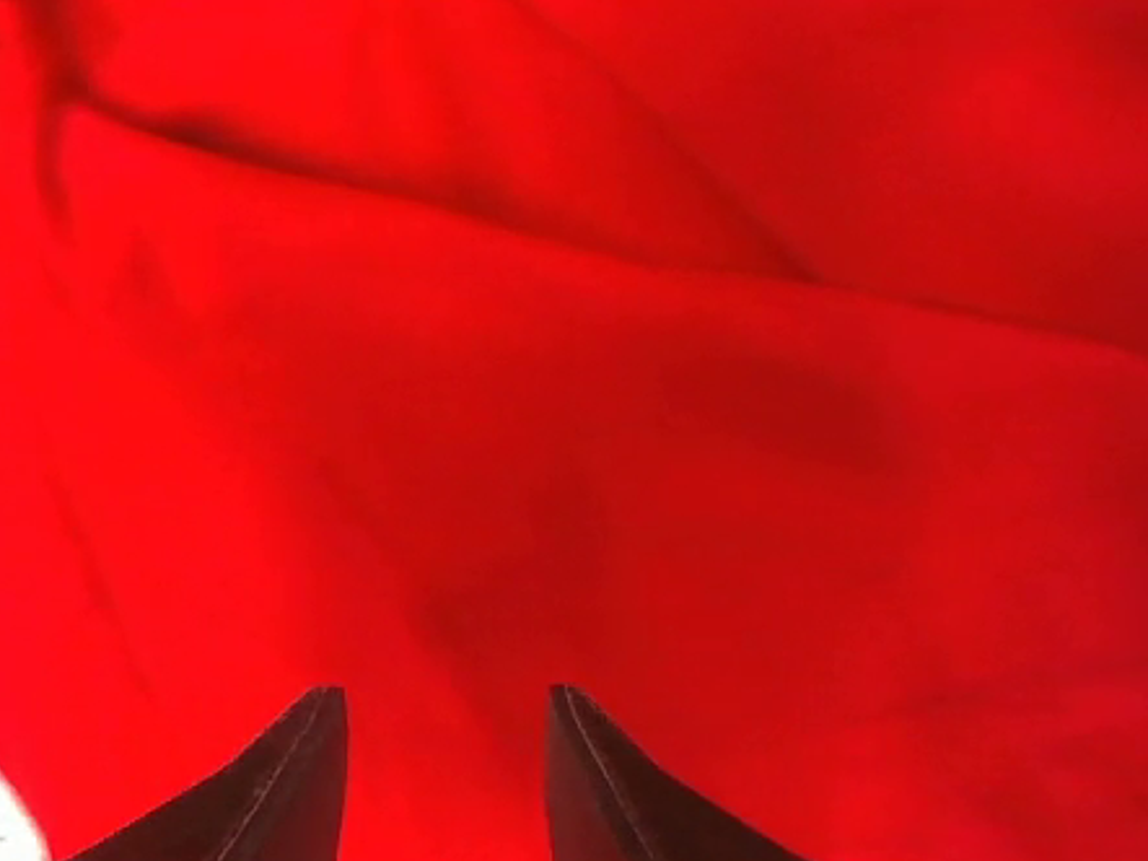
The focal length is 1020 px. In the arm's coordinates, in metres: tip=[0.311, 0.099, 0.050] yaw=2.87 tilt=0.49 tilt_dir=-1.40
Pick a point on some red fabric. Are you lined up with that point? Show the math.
Red fabric: at (747, 341)
Where the gripper would land: (488, 608)
Error right in the picture ≈ 0.039 m
Error up in the picture ≈ 0.048 m
Picture right, in the arm's axes = (cos(yaw), sin(yaw)) = (cos(2.87), sin(2.87)) = (-0.963, 0.268)
Picture up, in the arm's axes = (-sin(yaw), cos(yaw)) = (-0.268, -0.963)
Move = error right × picture right + error up × picture up = 0.039 × (-0.963, 0.268) + 0.048 × (-0.268, -0.963) = (-0.050, -0.036) m
Target = tip + move = (0.311, 0.099) + (-0.050, -0.036) = (0.261, 0.063) m
Length of the move = √((-0.050)² + (-0.036)²) = 0.062 m
Lined up (within 0.02 m)? 0.062 ≥ 0.02, so no
